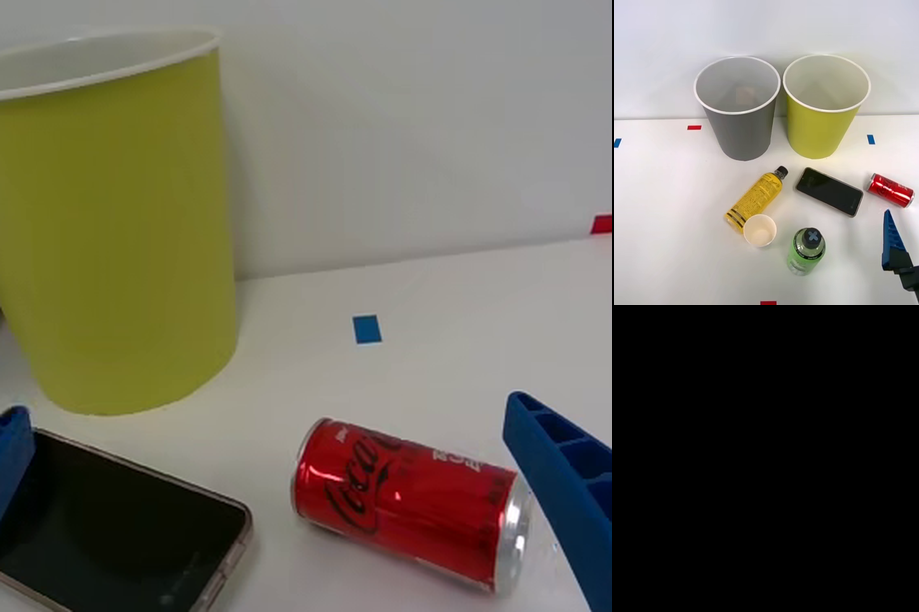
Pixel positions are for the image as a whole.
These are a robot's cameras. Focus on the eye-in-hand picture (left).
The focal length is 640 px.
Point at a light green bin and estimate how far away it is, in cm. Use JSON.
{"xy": [93, 232], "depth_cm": 37.4}
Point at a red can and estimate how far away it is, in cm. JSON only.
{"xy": [410, 503], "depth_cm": 28.7}
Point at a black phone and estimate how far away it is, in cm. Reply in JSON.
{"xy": [111, 543], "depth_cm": 29.5}
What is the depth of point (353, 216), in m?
0.569
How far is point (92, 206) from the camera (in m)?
0.365
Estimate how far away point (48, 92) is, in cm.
32.1
